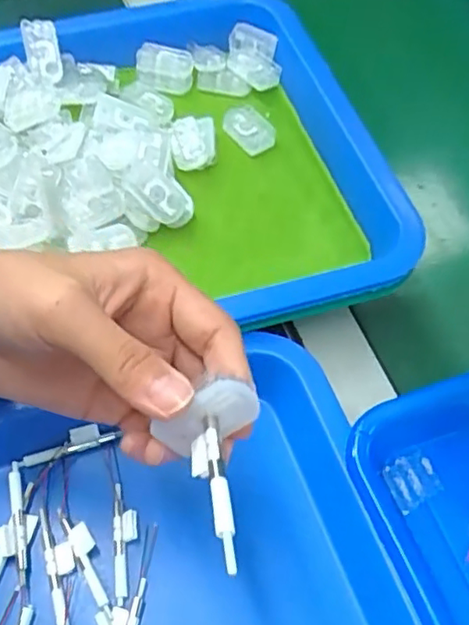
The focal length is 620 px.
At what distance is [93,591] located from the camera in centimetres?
26.6

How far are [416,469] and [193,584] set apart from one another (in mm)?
124

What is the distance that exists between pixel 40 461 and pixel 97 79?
0.850 ft

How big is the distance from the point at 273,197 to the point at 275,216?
0.014 meters

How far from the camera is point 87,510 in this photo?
0.291 meters

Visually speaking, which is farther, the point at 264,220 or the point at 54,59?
the point at 54,59

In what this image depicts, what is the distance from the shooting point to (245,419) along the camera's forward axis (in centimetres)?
20.5

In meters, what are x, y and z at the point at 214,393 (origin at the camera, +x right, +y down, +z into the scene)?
(-0.007, 0.027, 0.199)

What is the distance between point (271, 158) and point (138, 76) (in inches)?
4.54

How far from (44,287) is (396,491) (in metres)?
0.193

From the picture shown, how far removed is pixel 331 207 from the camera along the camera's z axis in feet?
1.308

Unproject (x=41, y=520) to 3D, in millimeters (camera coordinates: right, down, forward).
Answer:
(-95, 101, 287)

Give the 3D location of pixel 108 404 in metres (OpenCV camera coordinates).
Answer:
(-0.052, 0.038, 0.250)

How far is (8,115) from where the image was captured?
412mm

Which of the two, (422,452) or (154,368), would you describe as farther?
(422,452)

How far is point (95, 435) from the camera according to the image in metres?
0.311

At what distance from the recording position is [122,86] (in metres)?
0.455

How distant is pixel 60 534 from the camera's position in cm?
28.3

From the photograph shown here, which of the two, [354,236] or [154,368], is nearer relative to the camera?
[154,368]

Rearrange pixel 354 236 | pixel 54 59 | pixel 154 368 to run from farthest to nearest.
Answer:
1. pixel 54 59
2. pixel 354 236
3. pixel 154 368

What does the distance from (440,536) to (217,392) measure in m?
0.157

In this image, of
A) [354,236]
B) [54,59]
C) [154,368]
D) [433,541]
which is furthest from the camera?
[54,59]

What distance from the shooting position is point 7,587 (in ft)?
0.870
